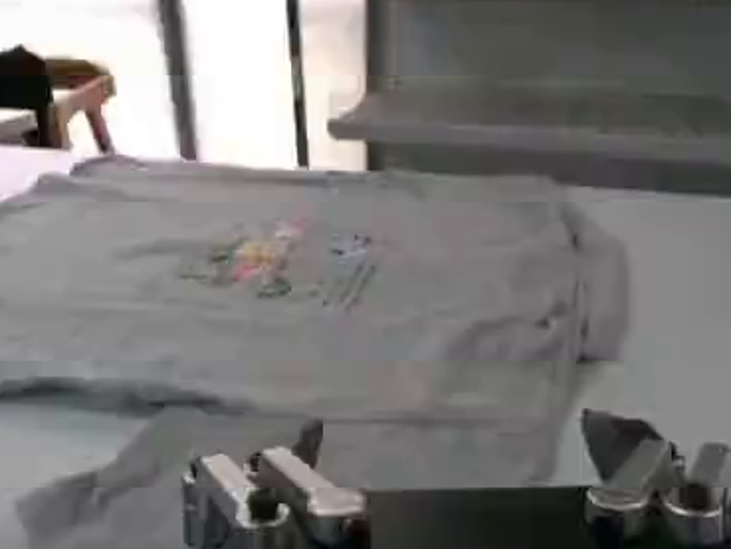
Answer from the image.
The photo places point (587, 113) at a depth of one hundred thirty centimetres.
Measured from the camera, the farther of point (236, 78) and point (290, 199) is point (236, 78).
Seen from the camera, point (704, 300) lies at a depth of forty-five centimetres.
